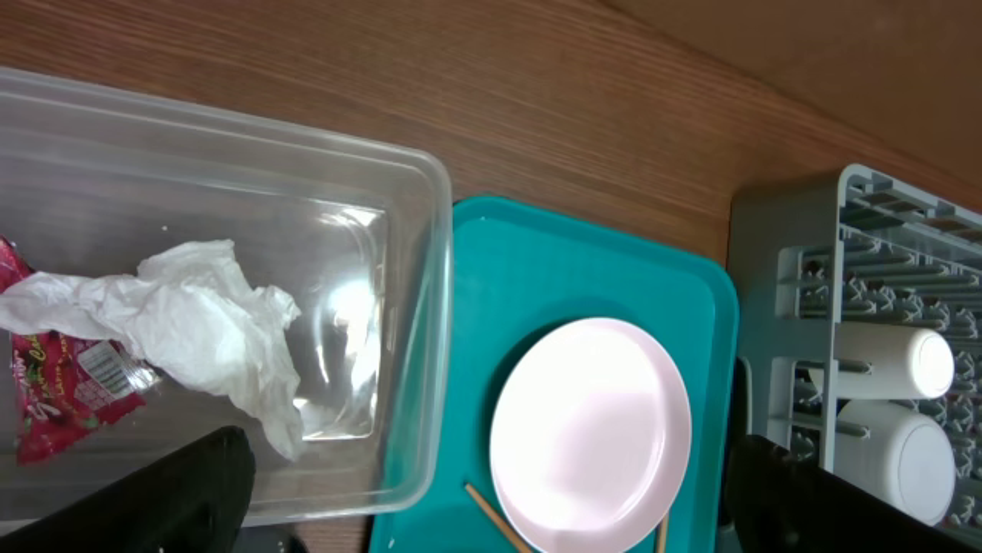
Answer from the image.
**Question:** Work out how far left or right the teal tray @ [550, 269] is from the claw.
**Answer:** 0.046 m right.

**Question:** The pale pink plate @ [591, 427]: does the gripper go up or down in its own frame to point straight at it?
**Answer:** Down.

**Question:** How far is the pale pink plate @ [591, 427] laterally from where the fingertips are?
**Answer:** 0.081 m right.

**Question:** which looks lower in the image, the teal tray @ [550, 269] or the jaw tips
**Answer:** The jaw tips.

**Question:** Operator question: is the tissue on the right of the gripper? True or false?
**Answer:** False.

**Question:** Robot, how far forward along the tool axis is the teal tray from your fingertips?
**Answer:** Approximately 0.297 m.

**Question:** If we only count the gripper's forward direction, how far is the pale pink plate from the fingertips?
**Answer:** Approximately 0.243 m.

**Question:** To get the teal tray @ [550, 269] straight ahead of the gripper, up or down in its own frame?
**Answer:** Down.

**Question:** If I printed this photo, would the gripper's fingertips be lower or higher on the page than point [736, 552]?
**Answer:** Higher.

